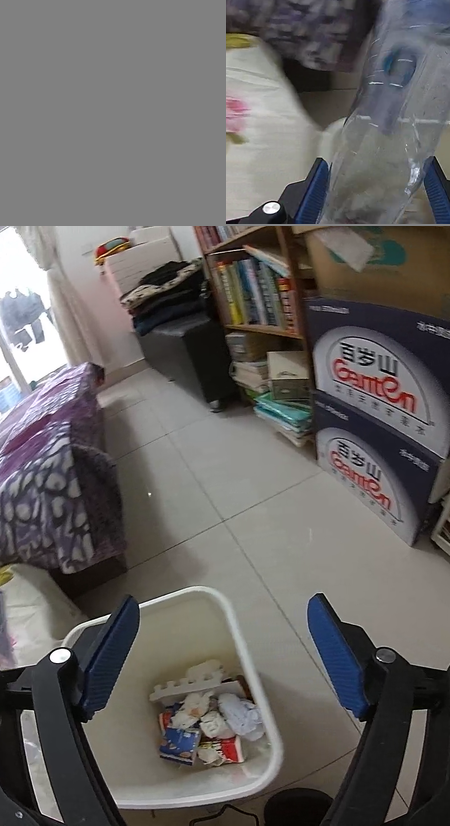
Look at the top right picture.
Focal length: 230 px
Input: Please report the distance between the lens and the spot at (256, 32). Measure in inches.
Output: The camera is 17.6 inches from the spot at (256, 32).
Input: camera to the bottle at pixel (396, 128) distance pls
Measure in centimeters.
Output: About 9.8 centimeters.
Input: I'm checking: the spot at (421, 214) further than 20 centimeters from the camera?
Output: Yes
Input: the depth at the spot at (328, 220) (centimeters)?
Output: The camera is 11.3 centimeters from the spot at (328, 220).
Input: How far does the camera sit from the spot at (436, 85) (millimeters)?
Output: Approximately 92 millimeters.
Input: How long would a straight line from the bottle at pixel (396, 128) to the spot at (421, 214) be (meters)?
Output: It comes to 0.366 meters.
